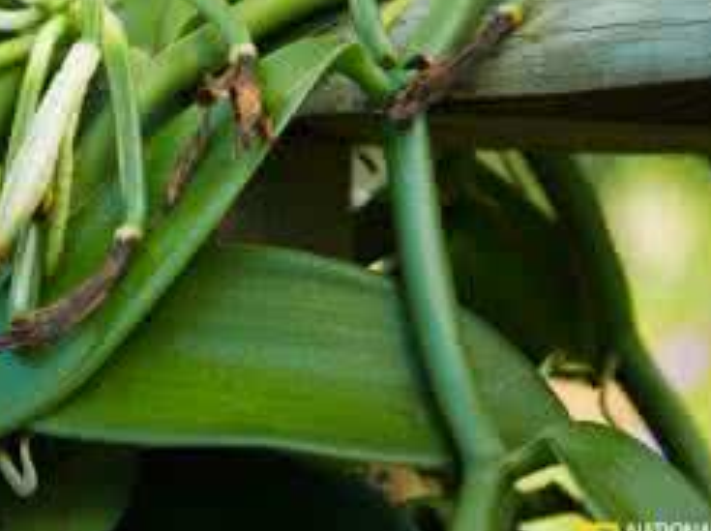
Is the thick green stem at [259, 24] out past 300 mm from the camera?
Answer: yes
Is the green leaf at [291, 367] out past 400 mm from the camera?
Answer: yes
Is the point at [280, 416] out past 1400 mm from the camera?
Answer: no
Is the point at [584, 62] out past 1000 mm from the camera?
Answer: no
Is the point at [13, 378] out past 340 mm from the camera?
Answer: yes
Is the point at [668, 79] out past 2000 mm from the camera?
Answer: no
